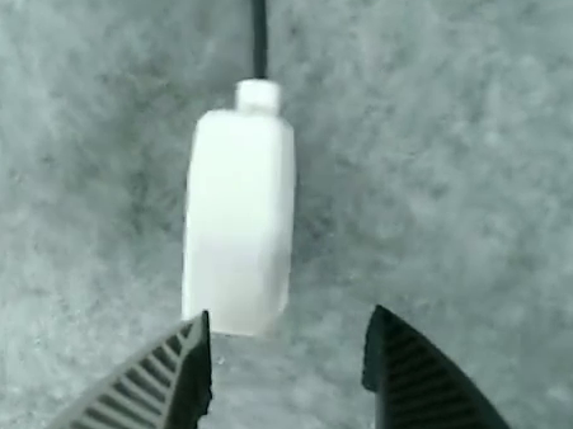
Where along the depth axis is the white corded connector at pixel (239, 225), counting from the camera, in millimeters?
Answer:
143 mm
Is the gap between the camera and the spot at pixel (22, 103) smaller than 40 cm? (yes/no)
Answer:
yes
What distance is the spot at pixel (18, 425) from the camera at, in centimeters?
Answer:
18.6 cm
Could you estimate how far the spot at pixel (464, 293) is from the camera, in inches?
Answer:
5.8 in
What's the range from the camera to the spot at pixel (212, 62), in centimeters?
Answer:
14.9 cm
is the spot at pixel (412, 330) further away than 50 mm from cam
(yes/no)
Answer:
yes
